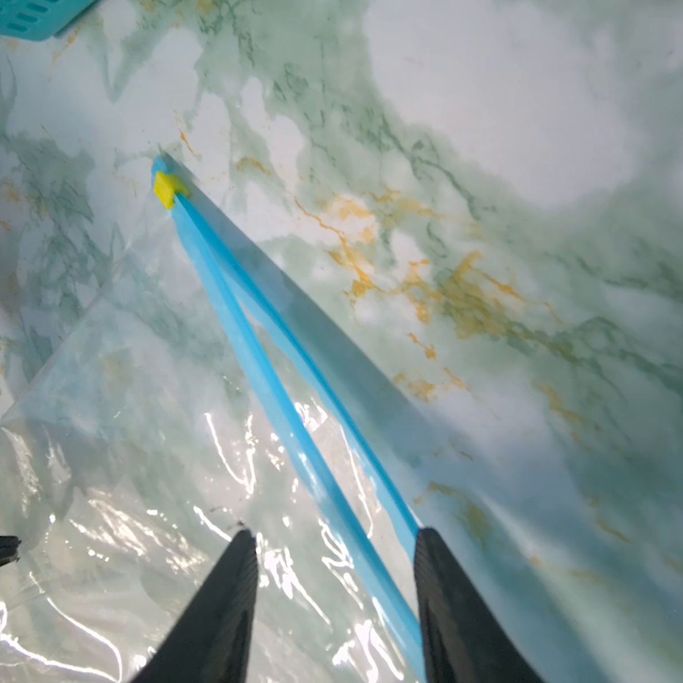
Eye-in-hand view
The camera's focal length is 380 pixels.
what's the in-plane offset to the teal basket at (38, 24) from the tool tip's line Left by 13.8 centimetres and up by 13.0 centimetres
How far ahead of the fingertips, in the direction they point, is the teal basket at (38, 24)? 16.0 centimetres
